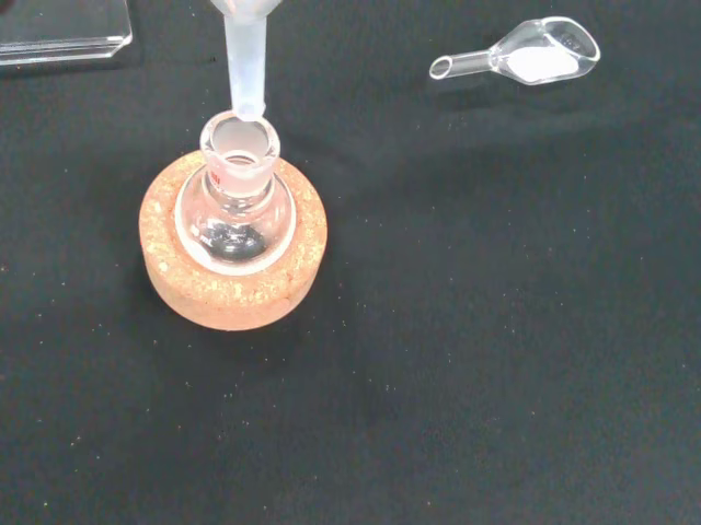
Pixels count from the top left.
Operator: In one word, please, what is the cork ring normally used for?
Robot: Support
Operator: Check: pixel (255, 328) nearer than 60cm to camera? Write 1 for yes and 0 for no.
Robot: 1
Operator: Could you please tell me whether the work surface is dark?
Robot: Yes, the work surface is dark.
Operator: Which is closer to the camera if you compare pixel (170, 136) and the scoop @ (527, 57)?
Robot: Pixel (170, 136).
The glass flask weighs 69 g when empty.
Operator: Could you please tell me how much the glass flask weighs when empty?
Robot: The glass flask weighs 69 g when empty.
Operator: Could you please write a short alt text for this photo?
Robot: A small glass flask sits in a cork ring on a dark surface, with a glass vessel holding something white lying nearby.
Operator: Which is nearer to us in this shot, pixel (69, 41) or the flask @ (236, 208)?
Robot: The flask @ (236, 208).
